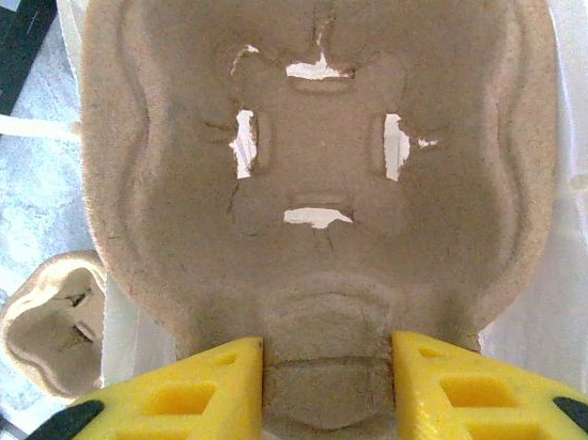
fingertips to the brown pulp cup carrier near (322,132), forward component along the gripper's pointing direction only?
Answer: 1.6 inches
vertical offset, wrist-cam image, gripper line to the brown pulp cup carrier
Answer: up 1.6 inches
